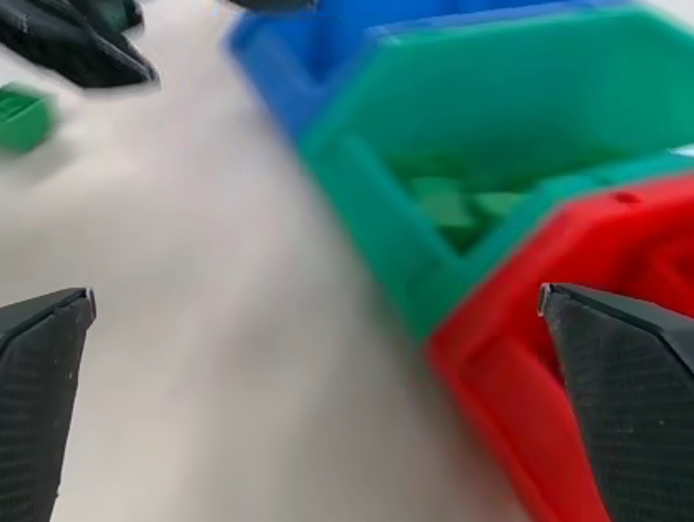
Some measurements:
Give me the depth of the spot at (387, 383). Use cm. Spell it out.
twenty-four centimetres

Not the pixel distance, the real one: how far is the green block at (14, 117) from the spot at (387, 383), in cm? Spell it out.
twenty-four centimetres

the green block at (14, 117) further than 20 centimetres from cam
yes

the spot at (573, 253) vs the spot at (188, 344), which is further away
the spot at (188, 344)

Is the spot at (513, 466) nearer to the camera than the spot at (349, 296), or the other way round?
the spot at (513, 466)

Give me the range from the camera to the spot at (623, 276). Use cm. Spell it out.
twenty-two centimetres

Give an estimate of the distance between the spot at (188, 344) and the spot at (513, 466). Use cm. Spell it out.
thirteen centimetres

